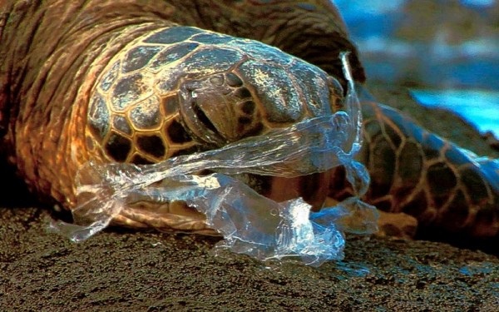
In this picture, how far from the camera is the plastic debris? Report lengths in centimetres.
70.0 centimeters
Say whether point (310, 195) sits closer to the lens than point (422, 172) does.
yep
Please compute the straight-line distance between the plastic debris @ (239, 199) and point (422, 172). Report lengths in centimetres.
26.5 centimeters
How far from the camera would you say point (226, 137) is? Report lengths in centimetres.
70.6 centimeters
Tell me the distance between the camera and point (280, 149). Report lengths in centimetres.
69.9 centimeters
